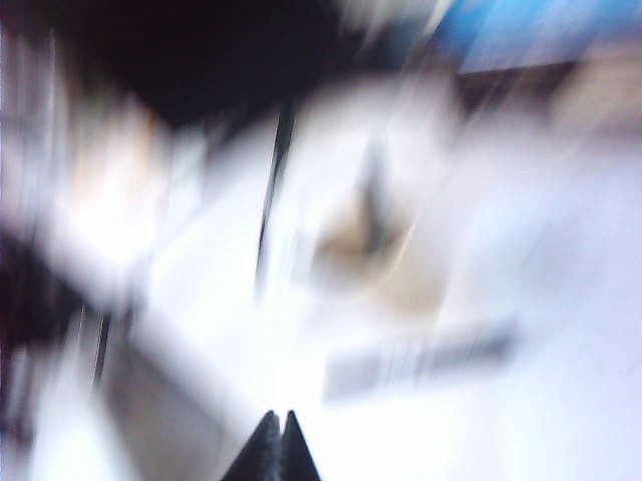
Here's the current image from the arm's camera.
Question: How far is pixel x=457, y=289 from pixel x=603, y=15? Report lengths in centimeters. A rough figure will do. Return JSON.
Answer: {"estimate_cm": 21}

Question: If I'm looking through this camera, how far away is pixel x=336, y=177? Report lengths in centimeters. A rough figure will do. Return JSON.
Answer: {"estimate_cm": 56}

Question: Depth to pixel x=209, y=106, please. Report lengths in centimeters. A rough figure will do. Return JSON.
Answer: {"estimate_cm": 62}

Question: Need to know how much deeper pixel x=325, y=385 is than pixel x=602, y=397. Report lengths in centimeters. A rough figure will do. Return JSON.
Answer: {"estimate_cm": 10}

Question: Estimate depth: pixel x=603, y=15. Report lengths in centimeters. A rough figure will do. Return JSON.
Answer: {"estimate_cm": 30}

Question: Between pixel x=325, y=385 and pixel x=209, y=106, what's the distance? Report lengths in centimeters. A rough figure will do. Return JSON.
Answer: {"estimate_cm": 42}

